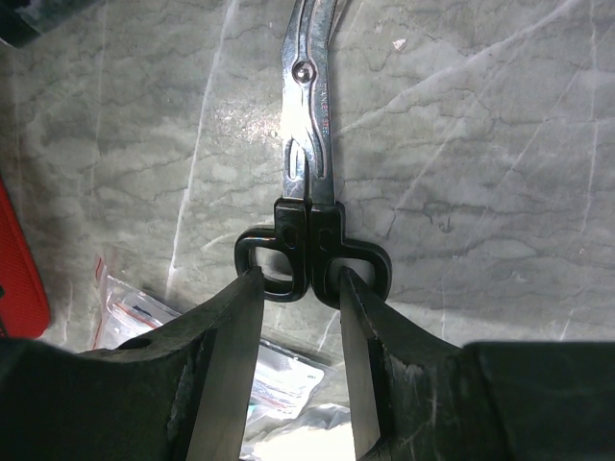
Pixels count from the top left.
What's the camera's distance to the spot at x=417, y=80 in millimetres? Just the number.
108

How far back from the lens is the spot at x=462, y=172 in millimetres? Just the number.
119

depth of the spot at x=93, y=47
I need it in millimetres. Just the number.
127

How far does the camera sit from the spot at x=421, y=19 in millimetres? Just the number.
101

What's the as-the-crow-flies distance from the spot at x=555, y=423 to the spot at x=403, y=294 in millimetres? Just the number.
120

